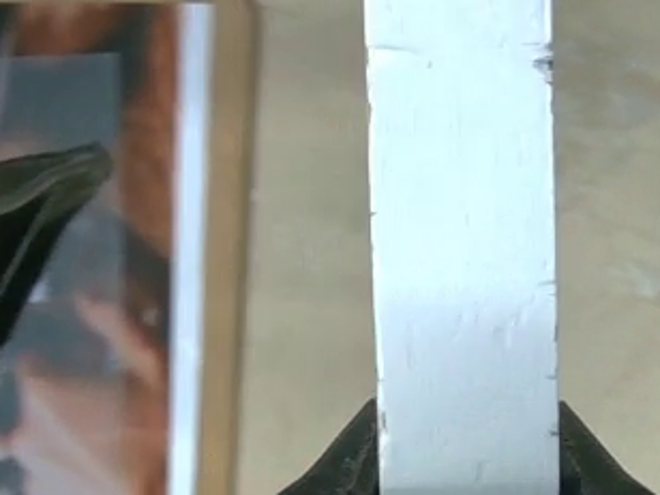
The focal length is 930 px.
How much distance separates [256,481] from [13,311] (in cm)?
20.6

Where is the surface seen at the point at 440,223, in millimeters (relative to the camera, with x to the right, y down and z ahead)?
(12, -3, 101)

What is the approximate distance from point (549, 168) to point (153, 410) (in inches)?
17.02

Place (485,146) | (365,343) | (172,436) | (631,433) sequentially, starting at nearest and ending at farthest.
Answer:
(485,146) → (631,433) → (365,343) → (172,436)

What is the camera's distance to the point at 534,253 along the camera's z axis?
10.0 cm

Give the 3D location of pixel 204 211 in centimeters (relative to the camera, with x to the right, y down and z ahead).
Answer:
(-6.1, -1.7, 48.5)

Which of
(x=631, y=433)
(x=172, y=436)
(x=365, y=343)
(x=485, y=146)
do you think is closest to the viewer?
(x=485, y=146)

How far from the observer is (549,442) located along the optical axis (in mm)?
100

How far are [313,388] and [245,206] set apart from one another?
0.316 feet

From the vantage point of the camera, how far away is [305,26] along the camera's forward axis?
0.459 m

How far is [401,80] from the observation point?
0.101 meters

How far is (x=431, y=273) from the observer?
0.101 metres

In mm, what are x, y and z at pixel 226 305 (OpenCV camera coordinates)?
(-51, 30, 483)

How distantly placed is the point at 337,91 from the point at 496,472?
366 millimetres

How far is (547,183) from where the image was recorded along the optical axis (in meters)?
0.099

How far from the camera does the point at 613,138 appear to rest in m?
0.394

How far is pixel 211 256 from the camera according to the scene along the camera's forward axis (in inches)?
19.11

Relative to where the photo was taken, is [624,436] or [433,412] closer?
[433,412]

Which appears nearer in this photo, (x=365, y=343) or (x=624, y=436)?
(x=624, y=436)

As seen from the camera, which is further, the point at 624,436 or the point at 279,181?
the point at 279,181

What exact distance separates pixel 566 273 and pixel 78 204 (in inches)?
8.07

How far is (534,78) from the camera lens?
10.0cm
